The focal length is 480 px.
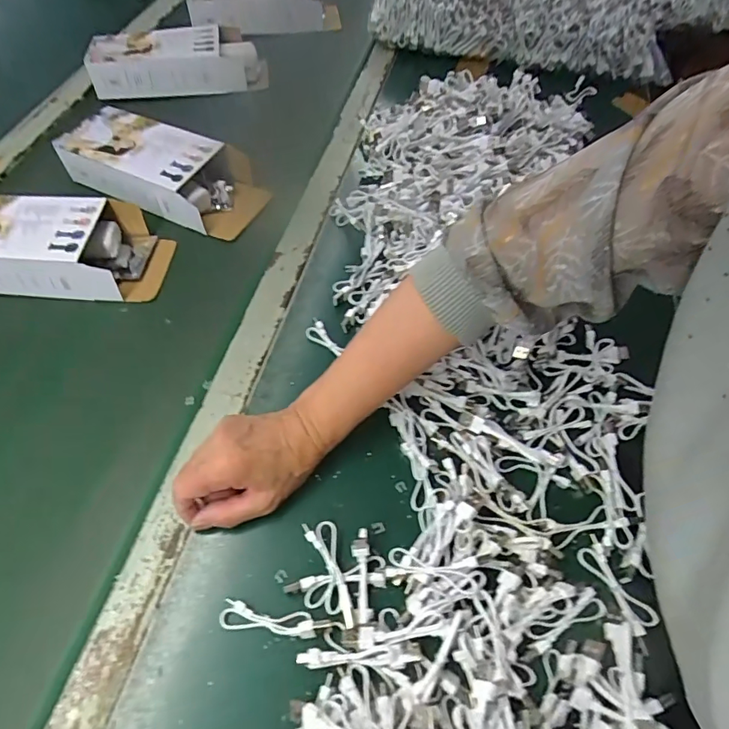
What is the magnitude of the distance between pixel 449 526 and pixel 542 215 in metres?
0.225

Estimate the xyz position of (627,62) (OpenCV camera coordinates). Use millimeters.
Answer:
(385, -442, 700)

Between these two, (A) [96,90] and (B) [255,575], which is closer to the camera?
(B) [255,575]

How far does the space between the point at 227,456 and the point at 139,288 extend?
10.40 inches

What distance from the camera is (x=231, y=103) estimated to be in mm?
761

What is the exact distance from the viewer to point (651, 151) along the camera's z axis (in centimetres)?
23.5

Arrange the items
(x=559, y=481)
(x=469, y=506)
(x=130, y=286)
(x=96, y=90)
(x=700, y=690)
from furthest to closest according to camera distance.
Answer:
(x=96, y=90)
(x=130, y=286)
(x=559, y=481)
(x=469, y=506)
(x=700, y=690)

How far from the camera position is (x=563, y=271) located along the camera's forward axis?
0.290 meters

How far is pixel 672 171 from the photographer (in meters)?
0.229

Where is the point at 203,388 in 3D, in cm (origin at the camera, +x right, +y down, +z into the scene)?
(-15.4, 2.3, 45.9)

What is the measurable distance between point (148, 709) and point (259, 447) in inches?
7.22

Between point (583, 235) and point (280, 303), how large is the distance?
12.71 inches

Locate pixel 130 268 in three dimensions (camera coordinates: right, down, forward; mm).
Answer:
(-259, -106, 530)

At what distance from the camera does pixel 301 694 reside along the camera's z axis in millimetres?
322

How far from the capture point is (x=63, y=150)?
0.578 meters

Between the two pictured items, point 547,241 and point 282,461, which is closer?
point 547,241

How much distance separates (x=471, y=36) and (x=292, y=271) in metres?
0.489

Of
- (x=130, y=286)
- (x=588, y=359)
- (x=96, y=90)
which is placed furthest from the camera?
(x=96, y=90)

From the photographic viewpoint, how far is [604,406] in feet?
1.397

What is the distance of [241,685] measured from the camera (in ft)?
1.072

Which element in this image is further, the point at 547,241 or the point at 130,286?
the point at 130,286

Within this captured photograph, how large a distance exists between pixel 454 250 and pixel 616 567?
0.888ft

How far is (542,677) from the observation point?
1.056 ft
